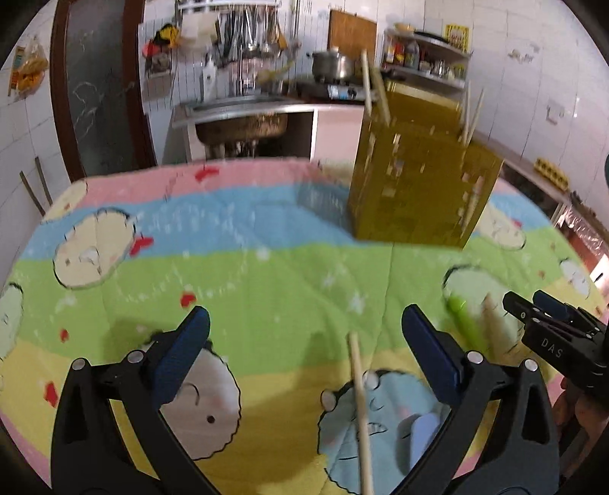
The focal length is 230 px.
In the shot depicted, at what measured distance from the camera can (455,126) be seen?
0.222 m

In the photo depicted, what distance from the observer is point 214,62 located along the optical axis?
973 millimetres

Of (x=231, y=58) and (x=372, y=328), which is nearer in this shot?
(x=372, y=328)

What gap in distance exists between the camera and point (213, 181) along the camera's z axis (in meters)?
0.313

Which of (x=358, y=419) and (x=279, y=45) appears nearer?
(x=358, y=419)

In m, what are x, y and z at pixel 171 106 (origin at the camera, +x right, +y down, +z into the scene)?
(-0.788, -0.806, 1.052)

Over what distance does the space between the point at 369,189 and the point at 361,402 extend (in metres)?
0.179

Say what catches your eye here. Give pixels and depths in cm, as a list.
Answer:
- sink (243, 110): 80.0 cm
- olive-yellow slotted utensil holder (418, 187): 20.5 cm
- stove (346, 93): 101.8 cm
- cartoon-print cloth (243, 281): 19.7 cm
- loose wooden chopstick (362, 411): 12.2 cm
- green utensil (462, 320): 16.7 cm

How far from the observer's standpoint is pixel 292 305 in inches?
7.25

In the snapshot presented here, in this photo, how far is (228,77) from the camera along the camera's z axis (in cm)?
108.8

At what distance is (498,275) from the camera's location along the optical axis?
0.215 meters

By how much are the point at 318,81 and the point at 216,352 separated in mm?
1364

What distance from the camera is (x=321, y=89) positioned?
101.6 centimetres

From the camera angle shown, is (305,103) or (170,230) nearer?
(170,230)

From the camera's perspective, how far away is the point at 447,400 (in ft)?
0.187

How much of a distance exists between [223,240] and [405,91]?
25.7cm

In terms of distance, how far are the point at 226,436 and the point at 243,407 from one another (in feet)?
0.080

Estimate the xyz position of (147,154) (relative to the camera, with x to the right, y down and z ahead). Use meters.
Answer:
(-0.987, -0.551, 1.163)
